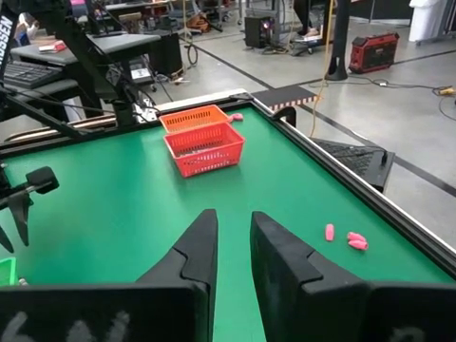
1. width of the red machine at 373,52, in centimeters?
49.8 centimeters wide.
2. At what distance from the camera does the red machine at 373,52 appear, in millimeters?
3393 millimeters from the camera.
